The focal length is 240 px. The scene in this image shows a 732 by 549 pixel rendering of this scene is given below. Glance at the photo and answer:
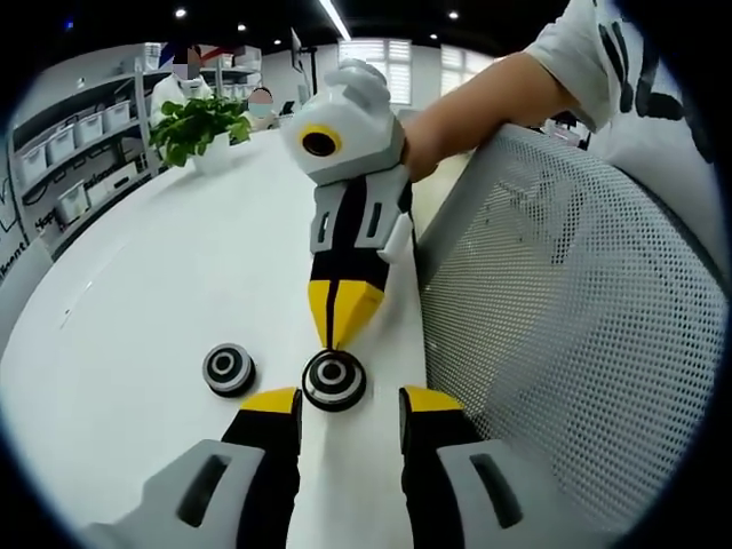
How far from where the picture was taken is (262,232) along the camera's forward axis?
1.068ft

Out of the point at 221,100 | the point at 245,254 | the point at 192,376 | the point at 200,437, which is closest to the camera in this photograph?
the point at 200,437

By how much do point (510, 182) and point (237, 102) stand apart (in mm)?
805

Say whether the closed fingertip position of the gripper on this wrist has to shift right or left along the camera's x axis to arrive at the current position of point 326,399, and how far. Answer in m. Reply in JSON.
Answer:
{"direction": "left", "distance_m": 0.027}

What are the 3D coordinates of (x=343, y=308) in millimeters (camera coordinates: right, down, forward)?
(-11, 18, 150)

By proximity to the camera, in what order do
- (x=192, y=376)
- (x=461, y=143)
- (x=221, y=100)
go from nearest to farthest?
(x=192, y=376) < (x=461, y=143) < (x=221, y=100)

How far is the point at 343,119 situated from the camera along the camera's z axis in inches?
4.82

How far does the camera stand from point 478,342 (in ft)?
0.602

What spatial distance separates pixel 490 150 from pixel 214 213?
45.8 cm

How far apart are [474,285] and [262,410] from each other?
0.656 feet

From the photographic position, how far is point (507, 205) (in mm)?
187

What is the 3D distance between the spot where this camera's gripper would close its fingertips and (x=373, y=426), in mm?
52

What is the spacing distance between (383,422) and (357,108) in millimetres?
206

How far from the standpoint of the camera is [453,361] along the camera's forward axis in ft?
0.657

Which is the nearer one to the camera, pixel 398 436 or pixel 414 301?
pixel 398 436

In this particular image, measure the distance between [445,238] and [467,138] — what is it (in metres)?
0.118

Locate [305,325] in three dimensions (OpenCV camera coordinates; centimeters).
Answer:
(-4.9, 4.1, 20.9)

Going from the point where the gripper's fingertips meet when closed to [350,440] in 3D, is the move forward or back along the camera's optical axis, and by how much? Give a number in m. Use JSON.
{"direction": "forward", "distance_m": 0.021}

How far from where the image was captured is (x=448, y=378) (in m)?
0.195

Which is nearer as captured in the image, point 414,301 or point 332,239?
point 332,239

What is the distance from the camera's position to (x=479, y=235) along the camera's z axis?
0.218m

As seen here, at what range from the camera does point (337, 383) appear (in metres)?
0.151

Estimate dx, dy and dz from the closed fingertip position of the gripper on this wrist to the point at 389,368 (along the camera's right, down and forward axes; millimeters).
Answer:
(18, 11, 64)

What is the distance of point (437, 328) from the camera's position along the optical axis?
239 millimetres

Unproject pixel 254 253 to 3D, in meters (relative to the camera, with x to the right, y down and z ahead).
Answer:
(-0.137, -0.033, 0.289)

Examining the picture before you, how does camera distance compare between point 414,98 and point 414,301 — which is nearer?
point 414,301

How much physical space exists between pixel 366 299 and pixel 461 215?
16.6 centimetres
